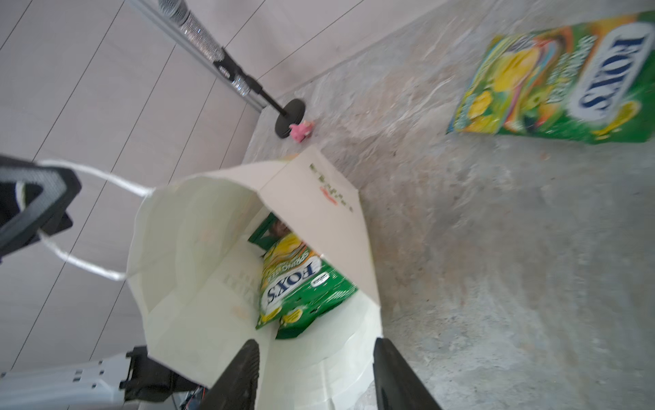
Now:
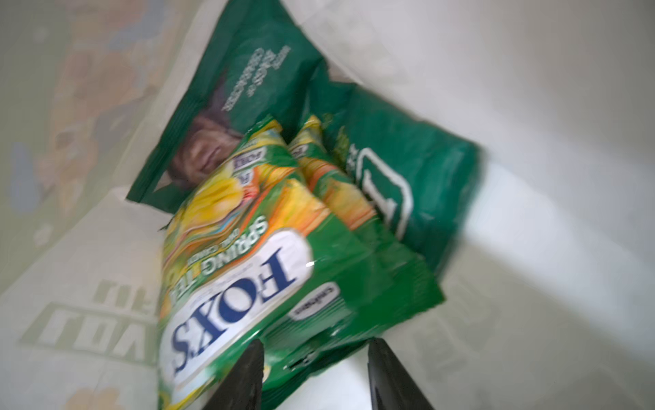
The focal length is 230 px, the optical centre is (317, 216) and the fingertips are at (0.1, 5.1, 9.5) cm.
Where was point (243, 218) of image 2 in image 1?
[299, 251]
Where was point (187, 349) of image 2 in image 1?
[273, 295]
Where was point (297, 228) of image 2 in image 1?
[318, 255]
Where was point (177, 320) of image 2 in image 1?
[270, 286]
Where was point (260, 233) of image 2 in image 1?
[305, 257]
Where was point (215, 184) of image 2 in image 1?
[289, 237]
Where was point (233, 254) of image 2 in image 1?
[294, 264]
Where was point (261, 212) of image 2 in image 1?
[306, 249]
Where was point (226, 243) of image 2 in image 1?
[292, 260]
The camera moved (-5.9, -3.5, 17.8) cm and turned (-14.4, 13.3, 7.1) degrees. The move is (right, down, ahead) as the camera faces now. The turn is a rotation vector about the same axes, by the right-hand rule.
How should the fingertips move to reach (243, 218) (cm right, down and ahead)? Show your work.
Match in image 1: (299, 251)
Lens distortion: small, but non-square pixels can throw off triangulation
Estimated depth ≈ 14.6 cm
Right of the camera = (x - centre x) × depth / focal length = (243 - 317) × 14.6 / 230 = -4.7 cm
Down from the camera = (y - centre y) × depth / focal length = (218 - 216) × 14.6 / 230 = 0.1 cm
Offset = (right, down, depth) - fingertips = (-4.7, 0.1, 14.6) - (0.1, 5.1, 9.5) = (-4.8, -5.0, 5.1) cm
If I closed now, would that point be between the fingertips? no
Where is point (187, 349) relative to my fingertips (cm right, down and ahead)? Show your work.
Match in image 1: (273, 295)
Lens distortion: small
Without the rotation = (273, 295) rotated by (14.4, -13.3, -7.1) degrees = (225, 246)
Parallax in y = 246 - 349 = -103 px
Pixels from centre = 246 - 216 = 30 px
Depth = (focal length × move down - pixels from centre × move ahead) / parallax = (230 × (-3.5) - 30 × 17.8) / (-103) = (-805 - 534) / (-103) = -1339 / (-103) = 13.0 cm
Right of the camera ≈ -7.4 cm
Down from the camera ≈ 7.0 cm
Offset = (right, down, depth) - fingertips = (-7.4, 7.0, 13.0) - (0.1, 5.1, 9.5) = (-7.5, 1.9, 3.5) cm
If I closed now, would that point be between the fingertips? no
